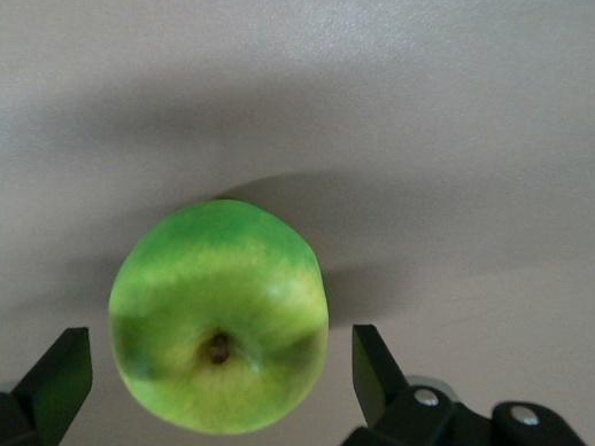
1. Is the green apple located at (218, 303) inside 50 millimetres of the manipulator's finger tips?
Yes
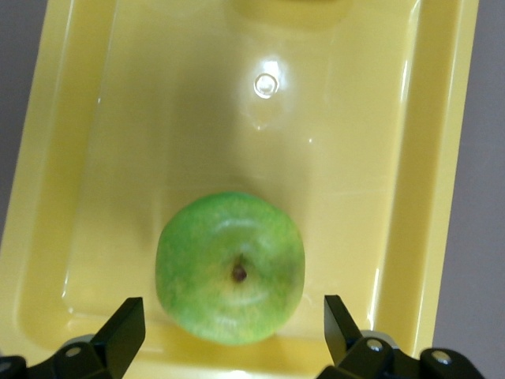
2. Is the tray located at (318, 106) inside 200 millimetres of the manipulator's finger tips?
Yes
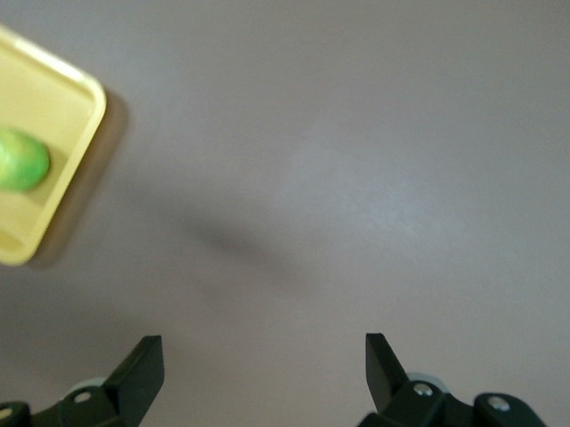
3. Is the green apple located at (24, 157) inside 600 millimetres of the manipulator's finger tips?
Yes
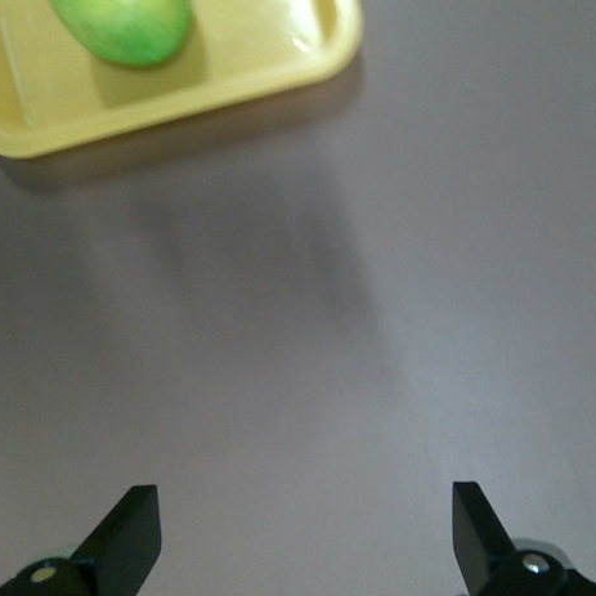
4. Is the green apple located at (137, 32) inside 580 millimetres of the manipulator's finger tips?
Yes
